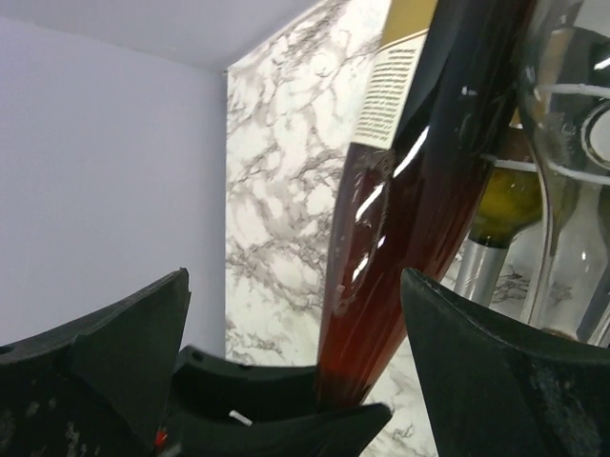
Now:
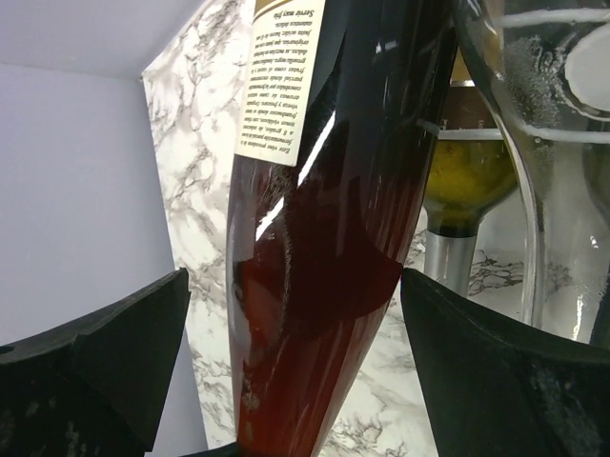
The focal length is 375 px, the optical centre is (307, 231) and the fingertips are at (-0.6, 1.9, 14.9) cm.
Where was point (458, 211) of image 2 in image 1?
[496, 226]
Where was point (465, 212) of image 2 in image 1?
[502, 228]
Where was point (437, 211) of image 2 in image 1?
[479, 224]
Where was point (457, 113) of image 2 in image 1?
[510, 148]
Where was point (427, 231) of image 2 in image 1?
[468, 239]
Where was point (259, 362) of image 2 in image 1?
[343, 313]
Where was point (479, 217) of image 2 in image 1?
[513, 234]
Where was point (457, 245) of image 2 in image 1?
[491, 253]
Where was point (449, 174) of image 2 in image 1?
[494, 195]
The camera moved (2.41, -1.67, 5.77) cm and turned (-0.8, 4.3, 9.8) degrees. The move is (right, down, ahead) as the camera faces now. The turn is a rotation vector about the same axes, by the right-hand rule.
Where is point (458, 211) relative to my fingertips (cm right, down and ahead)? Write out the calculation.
Same point in image 1: (496, 226)
Lens distortion: small
Without the rotation = (496, 226) rotated by (0.8, -4.3, -9.8) degrees = (458, 192)
Shift in y = 192 − 211 = -19 px
Pixels from centre = 192 − 231 = -39 px
Depth = (focal length × move down − pixels from centre × move ahead) ÷ shift = (375 × (-1.67) − (-39) × 5.77) ÷ (-19) = (-626.25 − (-225.03)) ÷ (-19) = -401.22 ÷ (-19) = 21.1 cm
Right of the camera = (x − centre x) × depth ÷ focal length = (458 − 307) × 21.1 ÷ 375 = 8.5 cm
Down from the camera = (y − centre y) × depth ÷ focal length = (211 − 231) × 21.1 ÷ 375 = -1.1 cm
Offset = (right, down, depth) − fingertips = (8.5, -1.1, 21.1) − (-0.6, 1.9, 14.9) = (9.1, -3.0, 6.2) cm
If I closed now, would that point be between the fingertips? no
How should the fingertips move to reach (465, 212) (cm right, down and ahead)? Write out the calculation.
Same point in image 1: (502, 228)
Lens distortion: small
Without the rotation = (502, 228) rotated by (0.8, -4.3, -9.8) degrees = (464, 193)
Shift in y = 193 − 212 = -19 px
Pixels from centre = 193 − 231 = -38 px
Depth = (focal length × move down − pixels from centre × move ahead) ÷ shift = (375 × (-1.67) − (-38) × 5.77) ÷ (-19) = (-626.25 − (-219.26)) ÷ (-19) = -406.99 ÷ (-19) = 21.4 cm
Right of the camera = (x − centre x) × depth ÷ focal length = (465 − 307) × 21.4 ÷ 375 = 9.0 cm
Down from the camera = (y − centre y) × depth ÷ focal length = (212 − 231) × 21.4 ÷ 375 = -1.1 cm
Offset = (right, down, depth) − fingertips = (9.0, -1.1, 21.4) − (-0.6, 1.9, 14.9) = (9.6, -3.0, 6.5) cm
If I closed now, would that point be between the fingertips? no
